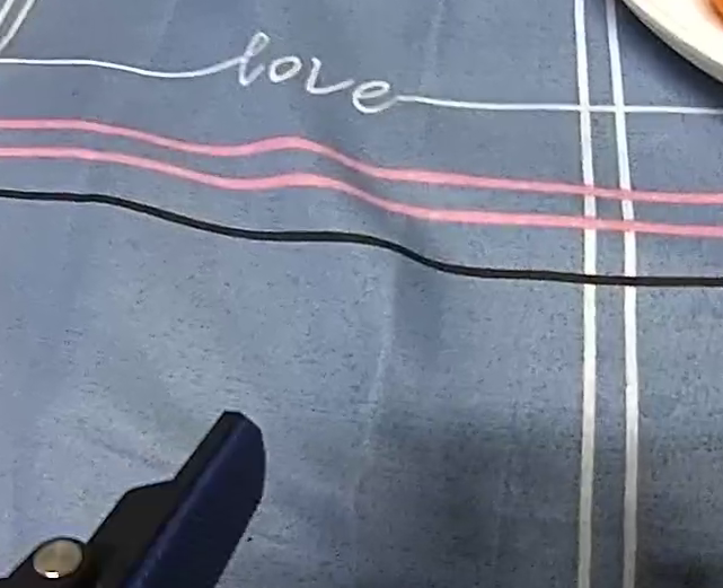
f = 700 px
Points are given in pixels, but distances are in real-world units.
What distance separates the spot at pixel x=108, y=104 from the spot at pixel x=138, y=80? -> 1.7 cm.
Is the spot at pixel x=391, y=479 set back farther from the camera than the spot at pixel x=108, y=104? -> Nope.
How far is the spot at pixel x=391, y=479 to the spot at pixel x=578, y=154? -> 13.2 cm.
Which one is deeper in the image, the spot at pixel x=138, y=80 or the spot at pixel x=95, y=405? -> The spot at pixel x=138, y=80.
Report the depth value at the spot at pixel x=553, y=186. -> 23.4 cm.
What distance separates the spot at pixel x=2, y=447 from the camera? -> 22.7 cm.
